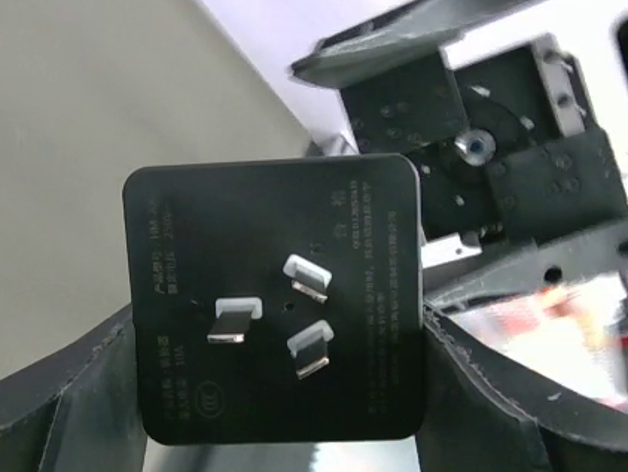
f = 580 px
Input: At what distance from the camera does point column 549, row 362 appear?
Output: 105.9 cm
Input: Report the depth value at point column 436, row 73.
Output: 26.3 cm
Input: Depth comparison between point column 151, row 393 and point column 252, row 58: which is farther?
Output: point column 252, row 58
